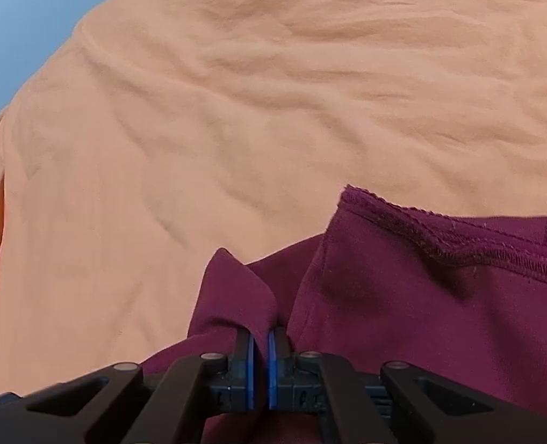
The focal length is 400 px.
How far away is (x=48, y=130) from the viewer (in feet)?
1.363

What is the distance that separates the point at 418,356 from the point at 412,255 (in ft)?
0.138

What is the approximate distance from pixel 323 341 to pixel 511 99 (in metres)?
0.180

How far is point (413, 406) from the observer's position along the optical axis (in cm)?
7.0

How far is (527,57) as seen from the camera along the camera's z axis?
0.208 meters

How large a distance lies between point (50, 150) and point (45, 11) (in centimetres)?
109.1

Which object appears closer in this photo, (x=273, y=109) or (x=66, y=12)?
(x=273, y=109)

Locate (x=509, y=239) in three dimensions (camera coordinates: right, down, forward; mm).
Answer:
(94, 6, 140)

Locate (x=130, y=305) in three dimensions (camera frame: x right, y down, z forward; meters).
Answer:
(-0.099, 0.057, 0.261)

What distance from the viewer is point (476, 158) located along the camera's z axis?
19.6 centimetres

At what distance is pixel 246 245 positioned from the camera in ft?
0.785

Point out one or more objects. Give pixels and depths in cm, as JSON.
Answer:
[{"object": "orange cover", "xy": [308, 58], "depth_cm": 28.9}, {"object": "maroon garment", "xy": [469, 353], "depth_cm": 13.2}]

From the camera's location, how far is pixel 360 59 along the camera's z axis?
0.265m

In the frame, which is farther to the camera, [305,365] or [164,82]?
[164,82]

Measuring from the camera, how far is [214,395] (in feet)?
0.292

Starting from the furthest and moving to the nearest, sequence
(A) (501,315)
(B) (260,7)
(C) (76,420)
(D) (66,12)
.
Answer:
(D) (66,12), (B) (260,7), (A) (501,315), (C) (76,420)

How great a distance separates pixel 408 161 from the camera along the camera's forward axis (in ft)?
0.697

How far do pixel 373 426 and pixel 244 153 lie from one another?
9.13 inches
